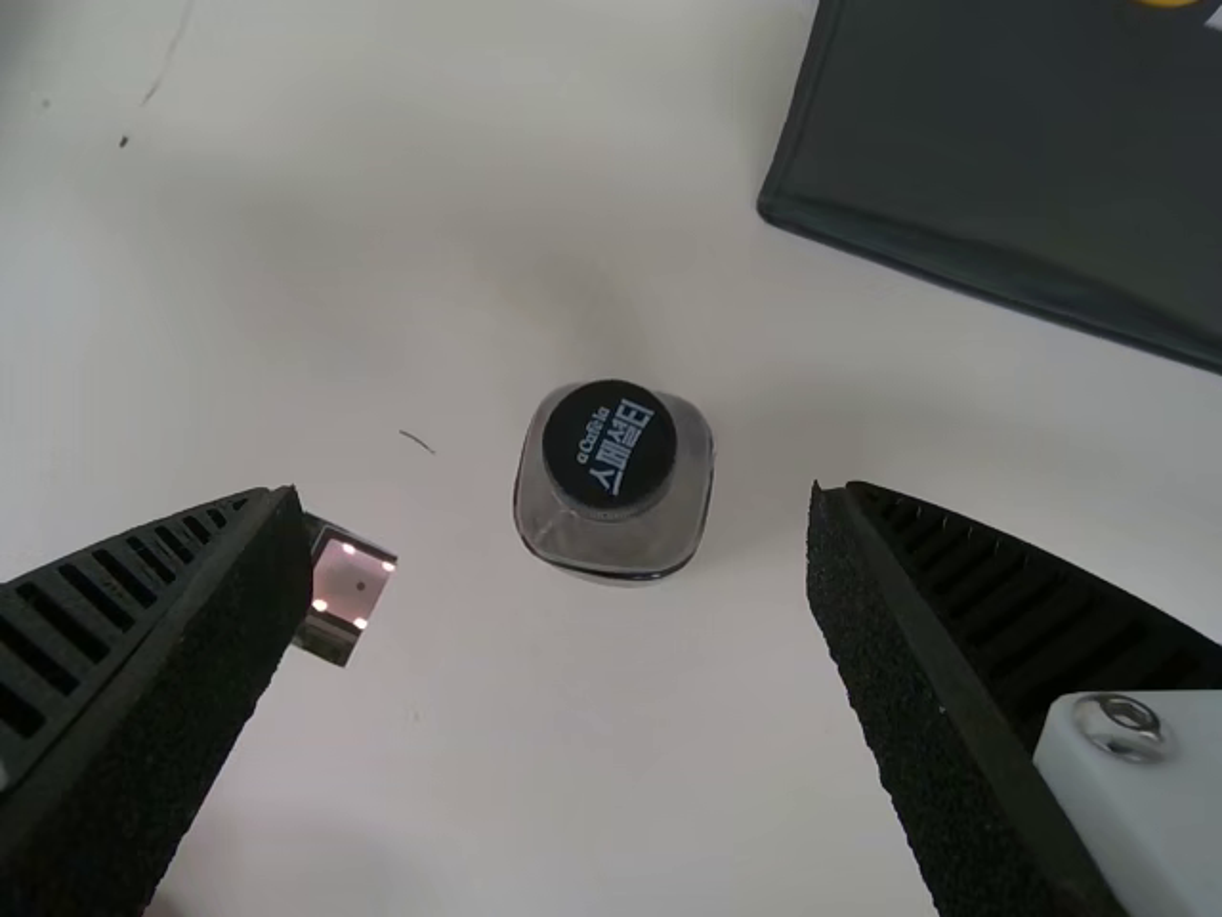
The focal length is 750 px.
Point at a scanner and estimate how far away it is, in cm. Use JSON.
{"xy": [348, 583], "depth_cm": 37.1}
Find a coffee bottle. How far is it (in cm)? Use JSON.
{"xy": [615, 482], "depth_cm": 21.1}
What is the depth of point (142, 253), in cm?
41.5
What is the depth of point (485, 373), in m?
0.391
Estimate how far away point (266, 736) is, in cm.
35.6
